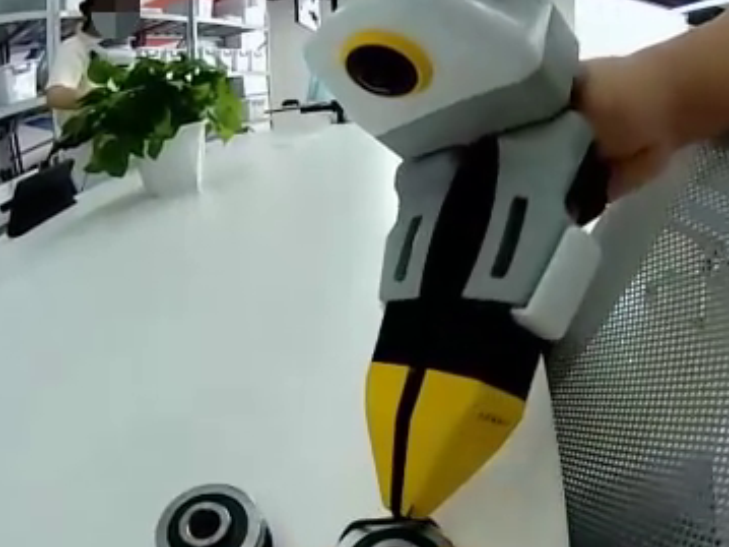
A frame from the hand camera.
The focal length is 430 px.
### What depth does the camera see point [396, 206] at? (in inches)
Depth: 21.0 inches.

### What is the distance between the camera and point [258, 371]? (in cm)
About 23.8 centimeters.

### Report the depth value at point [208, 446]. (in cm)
The camera is 18.5 centimeters from point [208, 446].

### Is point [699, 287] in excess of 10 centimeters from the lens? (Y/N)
Y.

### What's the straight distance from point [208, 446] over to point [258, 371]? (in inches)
I'd say 2.4 inches.

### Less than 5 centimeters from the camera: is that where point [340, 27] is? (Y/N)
N.

